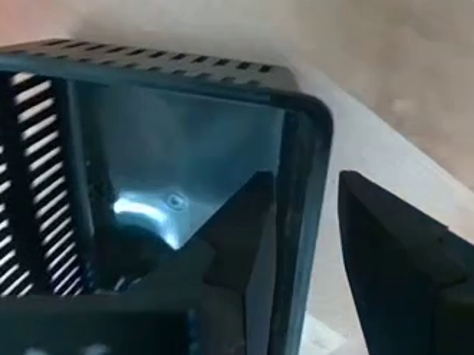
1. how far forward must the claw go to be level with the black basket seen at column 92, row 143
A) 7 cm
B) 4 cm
A)
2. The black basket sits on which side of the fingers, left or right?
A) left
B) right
A)
